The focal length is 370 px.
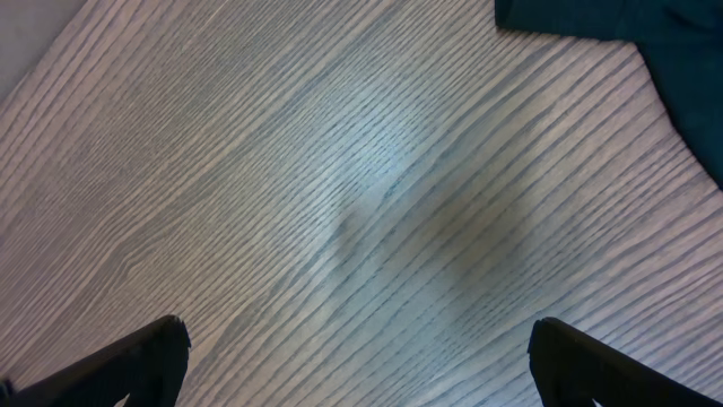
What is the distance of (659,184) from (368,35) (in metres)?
0.203

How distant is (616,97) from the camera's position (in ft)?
0.724

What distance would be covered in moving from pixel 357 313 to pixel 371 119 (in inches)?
5.26

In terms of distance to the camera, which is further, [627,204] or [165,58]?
[165,58]

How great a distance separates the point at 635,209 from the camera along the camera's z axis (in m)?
0.222

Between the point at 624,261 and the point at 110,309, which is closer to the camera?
the point at 624,261

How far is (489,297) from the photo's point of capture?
23.9 cm

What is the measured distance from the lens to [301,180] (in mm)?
257

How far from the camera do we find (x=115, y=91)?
0.278 metres

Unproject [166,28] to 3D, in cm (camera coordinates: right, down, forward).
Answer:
(-14.1, -12.8, 26.8)

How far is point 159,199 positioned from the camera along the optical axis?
277mm

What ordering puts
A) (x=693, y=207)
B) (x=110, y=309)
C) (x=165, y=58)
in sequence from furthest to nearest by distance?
1. (x=110, y=309)
2. (x=165, y=58)
3. (x=693, y=207)

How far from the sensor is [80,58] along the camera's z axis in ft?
0.923

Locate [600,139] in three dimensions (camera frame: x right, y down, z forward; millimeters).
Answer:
(149, -38, 223)

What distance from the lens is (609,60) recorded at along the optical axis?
22.0 centimetres

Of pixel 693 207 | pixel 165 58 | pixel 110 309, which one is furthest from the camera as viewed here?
pixel 110 309

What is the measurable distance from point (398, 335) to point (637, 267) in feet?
0.512

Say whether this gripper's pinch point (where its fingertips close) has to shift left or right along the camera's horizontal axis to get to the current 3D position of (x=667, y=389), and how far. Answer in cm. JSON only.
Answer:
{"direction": "right", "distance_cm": 4.9}

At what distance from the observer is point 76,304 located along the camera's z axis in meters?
0.295

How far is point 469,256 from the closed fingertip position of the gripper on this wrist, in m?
0.163

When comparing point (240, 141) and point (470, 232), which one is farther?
point (240, 141)

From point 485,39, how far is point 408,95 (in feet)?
0.193

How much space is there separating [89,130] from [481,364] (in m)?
0.337

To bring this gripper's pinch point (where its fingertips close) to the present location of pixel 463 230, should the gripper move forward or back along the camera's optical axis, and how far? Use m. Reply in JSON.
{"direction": "forward", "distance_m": 0.145}

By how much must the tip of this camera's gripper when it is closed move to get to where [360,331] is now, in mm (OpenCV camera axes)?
(2, 56, 160)

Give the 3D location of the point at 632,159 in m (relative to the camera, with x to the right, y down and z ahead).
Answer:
(0.167, -0.026, 0.221)
